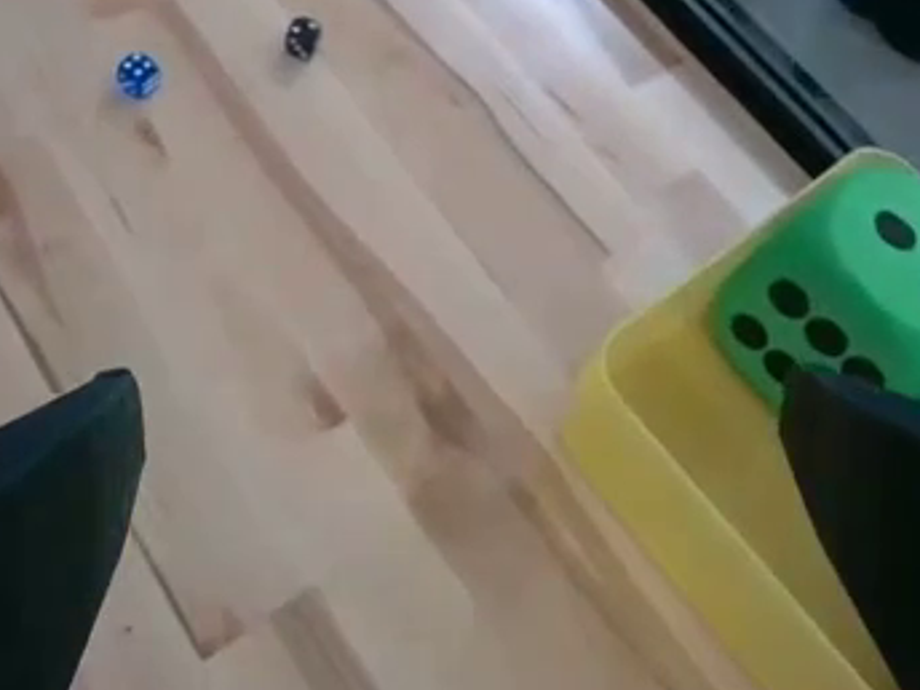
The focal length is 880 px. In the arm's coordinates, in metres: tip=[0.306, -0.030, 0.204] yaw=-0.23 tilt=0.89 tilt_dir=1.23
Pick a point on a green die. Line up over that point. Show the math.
Green die: pixel (870, 292)
Spot straight below the gripper: (352, 645)
Gap right in the image ≈ 0.175 m
Gap up in the image ≈ 0.110 m
Image right, in the arm's axes = (cos(yaw), sin(yaw)) = (cos(-0.23), sin(-0.23)) = (0.974, -0.228)
Image up, in the arm's axes = (-sin(yaw), cos(yaw)) = (0.228, 0.974)
Move = gap right × image right + gap up × image up = 0.175 × (0.974, -0.228) + 0.110 × (0.228, 0.974) = (0.196, 0.067) m
Goal = tip + move = (0.306, -0.030) + (0.196, 0.067) = (0.502, 0.037) m
Distance to move = √(0.196² + 0.067²) = 0.207 m
Lined up already (within 0.02 m)? 0.207 ≥ 0.02, so no
